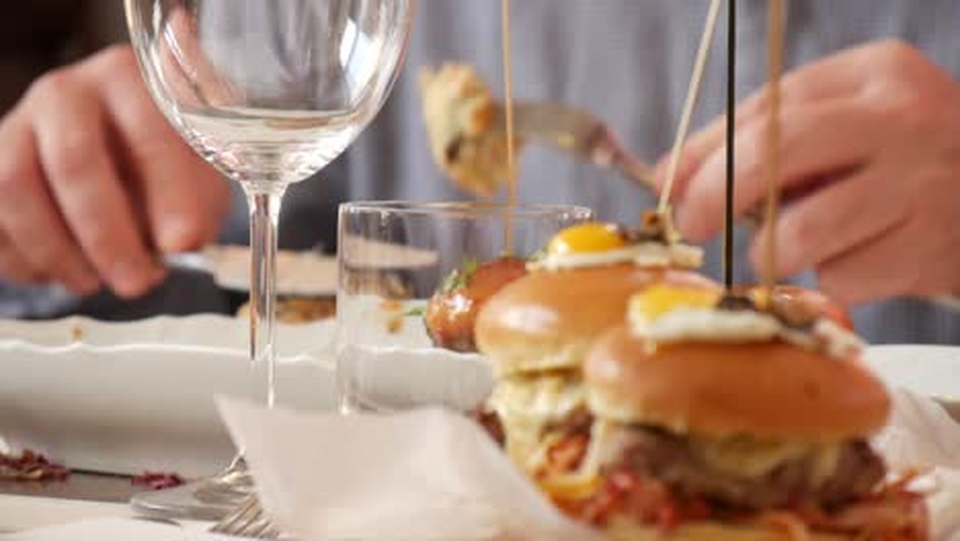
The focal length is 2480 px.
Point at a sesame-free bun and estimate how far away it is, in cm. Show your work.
Pixel: (735, 390)
Endpoints: (585, 373), (889, 404)
Span in pixels = √((889 - 585)² + (404 - 373)²) = 306 px
Real span ≈ 7.4 cm
Depth = focal length · real span / span in pixels = 2480 · 7.4 / 306 = 60.0 cm
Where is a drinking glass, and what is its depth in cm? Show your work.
Pixel: (407, 285)
Endpoints: (343, 410), (483, 203)
Span in pixels = √((483 - 343)² + (410 - 203)²) = 250 px
Real span ≈ 7.6 cm
Depth = focal length · real span / span in pixels = 2480 · 7.6 / 250 = 75.4 cm
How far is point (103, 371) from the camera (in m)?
0.86
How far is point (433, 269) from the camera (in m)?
0.76
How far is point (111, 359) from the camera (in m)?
0.86
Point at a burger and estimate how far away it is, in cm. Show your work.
Pixel: (567, 333)
Endpoints: (505, 447), (651, 214)
Span in pixels = √((651 - 505)² + (447 - 214)²) = 275 px
Real span ≈ 7.4 cm
Depth = focal length · real span / span in pixels = 2480 · 7.4 / 275 = 66.7 cm
